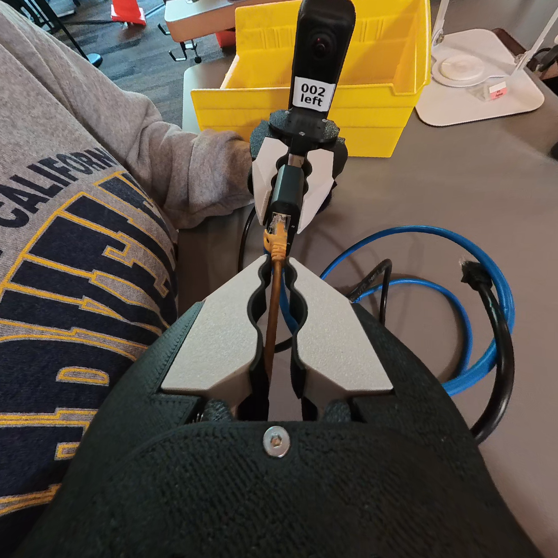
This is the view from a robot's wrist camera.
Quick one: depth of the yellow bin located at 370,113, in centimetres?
28.3cm or so.

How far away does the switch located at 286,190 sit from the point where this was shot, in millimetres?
Depth: 159mm.

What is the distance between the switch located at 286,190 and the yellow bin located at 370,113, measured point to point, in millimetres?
It comes to 213mm.

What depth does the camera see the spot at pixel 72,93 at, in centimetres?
Somewhere near 23.2cm.

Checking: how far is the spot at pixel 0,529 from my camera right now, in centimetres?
10.9cm.

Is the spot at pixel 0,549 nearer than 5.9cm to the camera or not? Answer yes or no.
no

